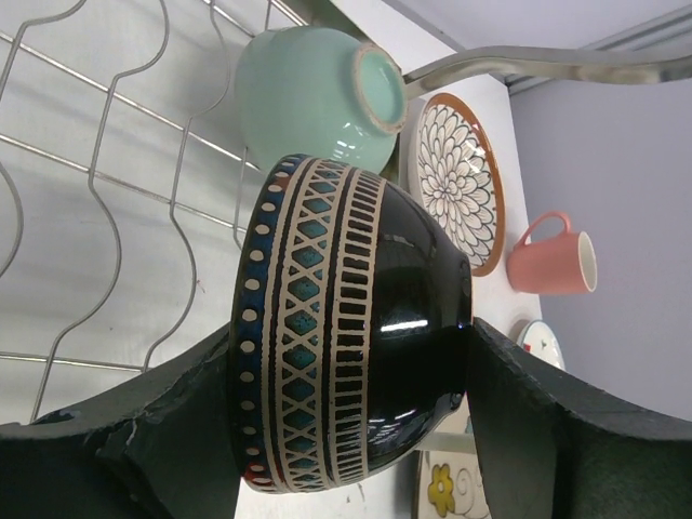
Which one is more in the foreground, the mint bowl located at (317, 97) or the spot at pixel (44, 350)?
the spot at pixel (44, 350)
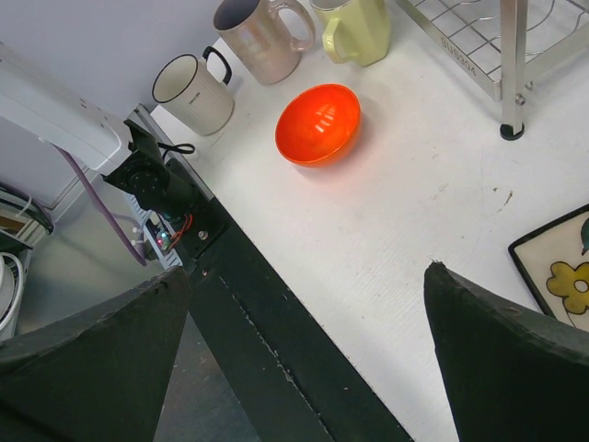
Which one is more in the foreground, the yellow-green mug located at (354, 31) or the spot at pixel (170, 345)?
the spot at pixel (170, 345)
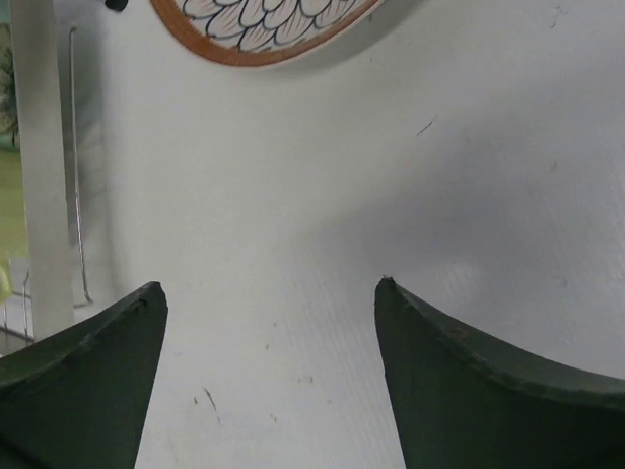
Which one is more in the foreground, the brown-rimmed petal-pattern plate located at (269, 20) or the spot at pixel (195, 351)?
the brown-rimmed petal-pattern plate located at (269, 20)
